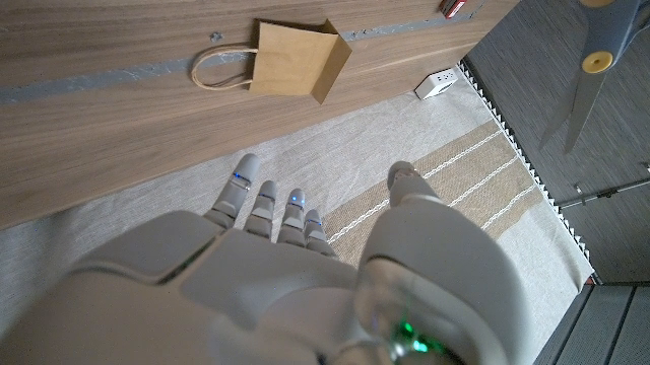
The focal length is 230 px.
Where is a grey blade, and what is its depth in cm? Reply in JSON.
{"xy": [590, 82], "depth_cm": 18.3}
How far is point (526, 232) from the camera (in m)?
0.77
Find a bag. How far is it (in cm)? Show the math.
Pixel: (303, 55)
Opposite edges: (210, 47), (343, 64)
Span in pixels = sqrt((343 - 210)^2 + (64 - 47)^2) = 134 px
True span ≈ 18.9 cm
Depth = focal length * true span / span in pixels = 230 * 18.9 / 134 = 32.4 cm
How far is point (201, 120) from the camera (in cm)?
38.3
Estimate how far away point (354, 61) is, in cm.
47.4
